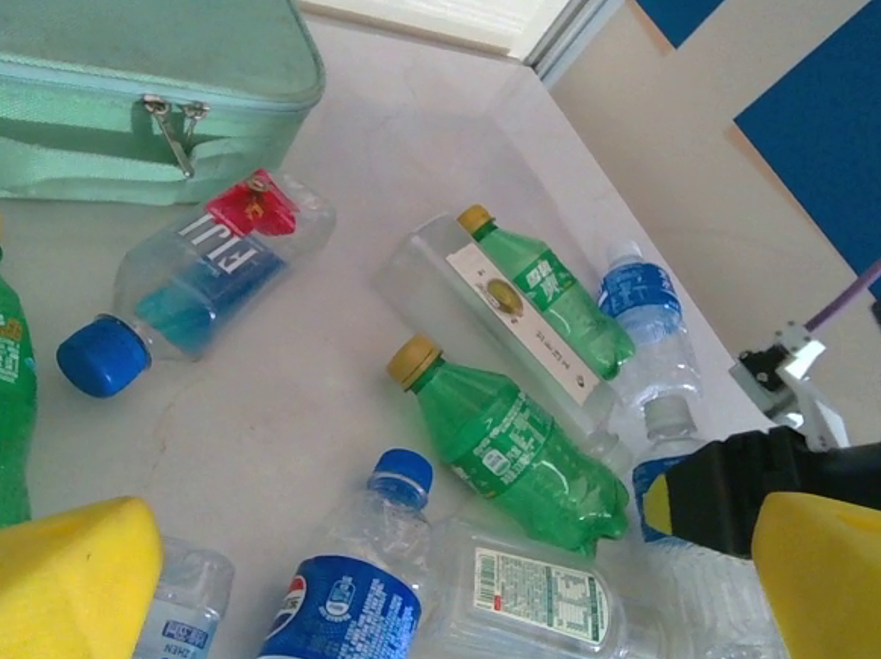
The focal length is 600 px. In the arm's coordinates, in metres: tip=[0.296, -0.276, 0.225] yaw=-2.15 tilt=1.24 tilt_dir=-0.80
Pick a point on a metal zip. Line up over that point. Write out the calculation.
Metal zip: pixel (176, 143)
Spot straight below the gripper: below the image
Gap right in the image: about -0.075 m
Gap up in the image: about 0.216 m
Image right, in the arm's axes = (cos(yaw), sin(yaw)) = (cos(-2.15), sin(-2.15)) = (-0.547, -0.837)
Image up, in the arm's axes = (-sin(yaw), cos(yaw)) = (0.837, -0.547)
Move = gap right * image right + gap up * image up = -0.075 * (-0.547, -0.837) + 0.216 * (0.837, -0.547) = (0.222, -0.055) m
Goal = tip + move = (0.296, -0.276) + (0.222, -0.055) = (0.518, -0.331) m
Length of the move = sqrt(0.222^2 + (-0.055)^2) = 0.229 m
Lined up already (within 0.02 m)? 0.229 >= 0.02, so no
